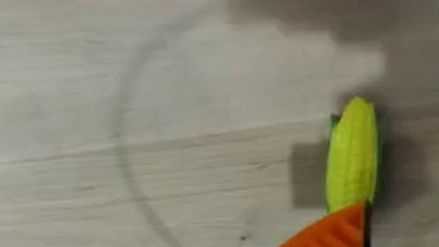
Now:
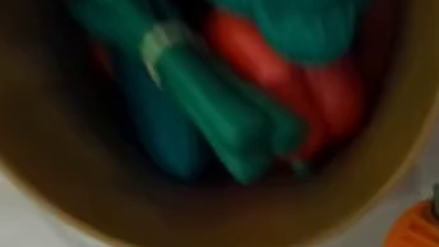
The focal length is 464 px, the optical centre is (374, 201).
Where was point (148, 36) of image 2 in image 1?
out of view
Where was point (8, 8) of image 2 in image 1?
out of view
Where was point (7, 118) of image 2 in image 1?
out of view
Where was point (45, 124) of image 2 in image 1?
out of view
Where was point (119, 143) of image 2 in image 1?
out of view
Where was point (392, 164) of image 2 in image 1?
out of view
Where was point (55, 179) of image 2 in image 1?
out of view
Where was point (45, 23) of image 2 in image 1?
out of view
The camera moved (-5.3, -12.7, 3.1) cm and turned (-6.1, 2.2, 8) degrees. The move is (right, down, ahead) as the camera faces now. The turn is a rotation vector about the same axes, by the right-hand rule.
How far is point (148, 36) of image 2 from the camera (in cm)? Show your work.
Match in image 1: out of view, so can't triangulate
Depth ≈ 14.0 cm
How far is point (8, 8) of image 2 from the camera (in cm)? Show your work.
Match in image 1: out of view, so can't triangulate
Depth ≈ 14.2 cm
